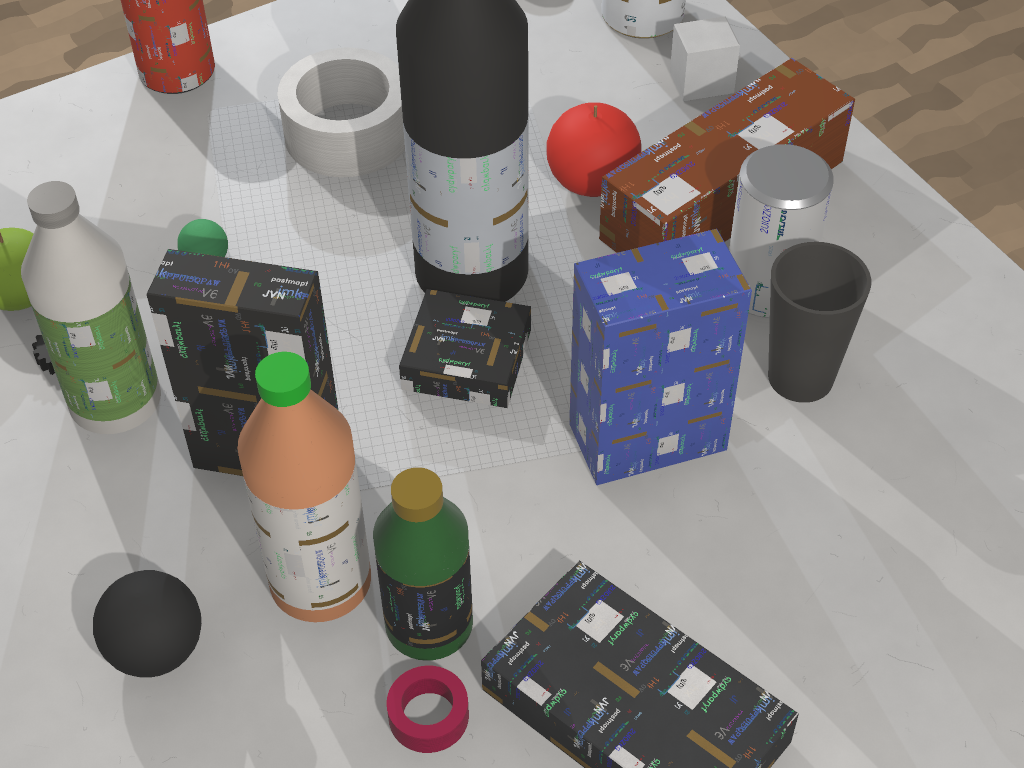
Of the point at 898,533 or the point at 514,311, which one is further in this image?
the point at 514,311

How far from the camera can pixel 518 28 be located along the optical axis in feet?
3.466

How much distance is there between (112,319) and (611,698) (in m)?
0.412

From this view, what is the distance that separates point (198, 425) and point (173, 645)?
16.5 cm

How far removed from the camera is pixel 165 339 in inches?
40.25

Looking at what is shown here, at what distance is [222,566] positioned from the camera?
107.9 cm

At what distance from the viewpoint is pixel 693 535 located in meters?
1.091

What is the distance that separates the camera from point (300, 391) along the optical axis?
2.966 feet

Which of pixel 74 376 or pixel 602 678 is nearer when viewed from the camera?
pixel 602 678

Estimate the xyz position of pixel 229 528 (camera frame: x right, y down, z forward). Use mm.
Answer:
(-192, 98, 1098)

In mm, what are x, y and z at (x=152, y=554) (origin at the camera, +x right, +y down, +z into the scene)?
(-242, 115, 1086)

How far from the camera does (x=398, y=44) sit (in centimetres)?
106.5

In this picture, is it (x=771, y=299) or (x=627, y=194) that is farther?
(x=627, y=194)

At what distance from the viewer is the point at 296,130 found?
4.251ft

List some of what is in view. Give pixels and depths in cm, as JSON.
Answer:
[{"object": "ball", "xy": [203, 238], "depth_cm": 122.4}]

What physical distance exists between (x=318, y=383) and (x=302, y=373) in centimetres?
14.0

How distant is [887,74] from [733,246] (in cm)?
151.8

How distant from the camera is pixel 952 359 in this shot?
118.8 cm
